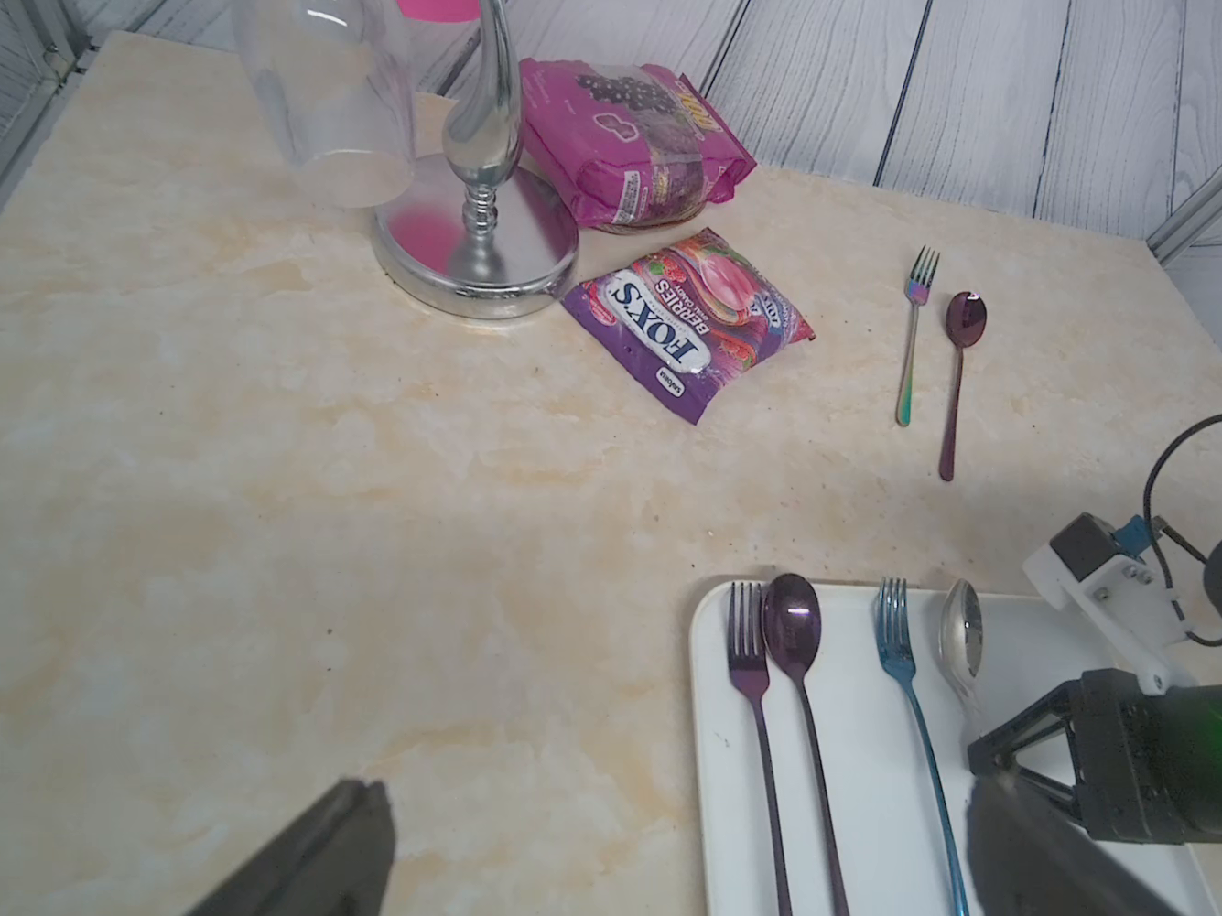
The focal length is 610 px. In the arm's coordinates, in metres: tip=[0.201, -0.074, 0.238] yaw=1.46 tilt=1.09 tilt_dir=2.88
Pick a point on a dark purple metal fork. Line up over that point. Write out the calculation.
Dark purple metal fork: pixel (751, 679)
Where the gripper would land: (506, 848)
Offset right in the picture ~ 0.120 m
Offset up in the picture ~ 0.075 m
Picture right, in the arm's axes = (cos(yaw), sin(yaw)) = (cos(1.46), sin(1.46)) = (0.111, 0.994)
Picture up, in the arm's axes = (-sin(yaw), cos(yaw)) = (-0.994, 0.111)
Move = offset right * picture right + offset up * picture up = 0.120 * (0.111, 0.994) + 0.075 * (-0.994, 0.111) = (-0.061, 0.128) m
Goal = tip + move = (0.201, -0.074) + (-0.061, 0.128) = (0.140, 0.054) m
Distance to move = sqrt((-0.061)**2 + 0.128**2) = 0.142 m
Lined up already (within 0.02 m)? 0.142 >= 0.02, so no
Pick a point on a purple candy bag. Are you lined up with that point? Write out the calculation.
Purple candy bag: pixel (629, 142)
Where the gripper would land: (506, 848)
Offset right in the picture ~ 0.027 m
Offset up in the picture ~ 0.401 m
Picture right, in the arm's axes = (cos(yaw), sin(yaw)) = (cos(1.46), sin(1.46)) = (0.111, 0.994)
Picture up, in the arm's axes = (-sin(yaw), cos(yaw)) = (-0.994, 0.111)
Move = offset right * picture right + offset up * picture up = 0.027 * (0.111, 0.994) + 0.401 * (-0.994, 0.111) = (-0.396, 0.071) m
Goal = tip + move = (0.201, -0.074) + (-0.396, 0.071) = (-0.195, -0.003) m
Distance to move = sqrt((-0.396)**2 + 0.071**2) = 0.402 m
Lined up (within 0.02 m)? 0.402 >= 0.02, so no
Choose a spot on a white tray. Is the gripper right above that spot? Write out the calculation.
White tray: pixel (885, 862)
Where the gripper would land: (506, 848)
Offset right in the picture ~ 0.190 m
Offset up in the picture ~ -0.003 m
Picture right, in the arm's axes = (cos(yaw), sin(yaw)) = (cos(1.46), sin(1.46)) = (0.111, 0.994)
Picture up, in the arm's axes = (-sin(yaw), cos(yaw)) = (-0.994, 0.111)
Move = offset right * picture right + offset up * picture up = 0.190 * (0.111, 0.994) + (-0.003) * (-0.994, 0.111) = (0.024, 0.189) m
Goal = tip + move = (0.201, -0.074) + (0.024, 0.189) = (0.225, 0.115) m
Distance to move = sqrt(0.024**2 + 0.189**2) = 0.191 m
Lined up (within 0.02 m)? 0.191 >= 0.02, so no
